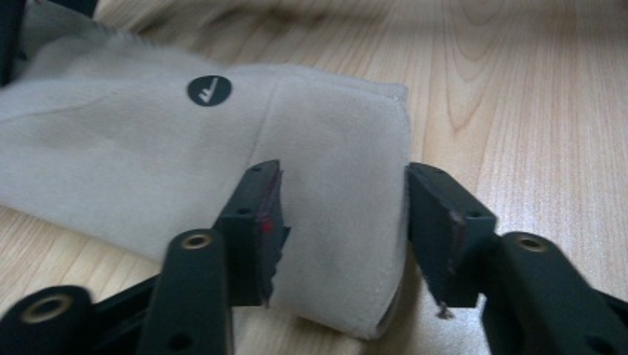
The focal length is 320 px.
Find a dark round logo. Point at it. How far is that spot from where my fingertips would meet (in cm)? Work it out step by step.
Where the fingertips would meet: pixel (341, 199), depth ≈ 11.4 cm
Dark round logo: pixel (208, 88), depth ≈ 13.6 cm
Forward = object depth − fingertip depth = 13.6 − 11.4 = 2.2 cm
Right of the fingertips ≈ -5.5 cm
Down from the fingertips ≈ -4.6 cm
Distance = √(forward² + right² + down²) = √(2.2² + (-5.5)² + (-4.6)²) = 7.5 cm
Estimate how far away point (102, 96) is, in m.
0.125
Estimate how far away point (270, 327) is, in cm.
9.3
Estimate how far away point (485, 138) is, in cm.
13.0
